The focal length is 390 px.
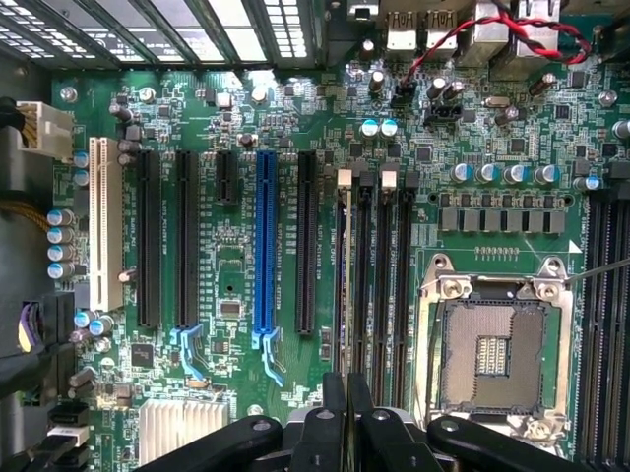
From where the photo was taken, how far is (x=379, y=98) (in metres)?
0.194

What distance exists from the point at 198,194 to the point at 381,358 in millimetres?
127

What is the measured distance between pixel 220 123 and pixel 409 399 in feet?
0.567

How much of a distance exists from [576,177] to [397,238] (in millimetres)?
94

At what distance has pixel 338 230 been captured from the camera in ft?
0.644

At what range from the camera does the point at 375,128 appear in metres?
0.187

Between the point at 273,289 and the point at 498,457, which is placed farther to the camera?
the point at 273,289

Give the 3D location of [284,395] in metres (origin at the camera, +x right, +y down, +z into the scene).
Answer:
(-0.015, 0.082, 0.204)

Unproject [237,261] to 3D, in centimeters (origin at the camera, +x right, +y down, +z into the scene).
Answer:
(-4.0, 1.1, 20.2)

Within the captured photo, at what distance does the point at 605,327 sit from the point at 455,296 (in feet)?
0.256

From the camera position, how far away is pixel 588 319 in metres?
0.191

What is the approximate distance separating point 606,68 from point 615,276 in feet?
0.335

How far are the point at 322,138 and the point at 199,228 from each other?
0.259ft

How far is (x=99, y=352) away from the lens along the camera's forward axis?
0.681 ft

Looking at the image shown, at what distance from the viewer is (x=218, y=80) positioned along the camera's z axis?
0.649ft

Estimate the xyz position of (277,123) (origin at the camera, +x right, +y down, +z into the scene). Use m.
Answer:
(-0.019, -0.060, 0.197)

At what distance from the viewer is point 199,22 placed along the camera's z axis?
15.3 centimetres

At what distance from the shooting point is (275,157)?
0.631 feet

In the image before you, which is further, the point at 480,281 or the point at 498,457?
the point at 480,281

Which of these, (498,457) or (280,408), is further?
(280,408)

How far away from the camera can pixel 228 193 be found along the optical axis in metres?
0.194
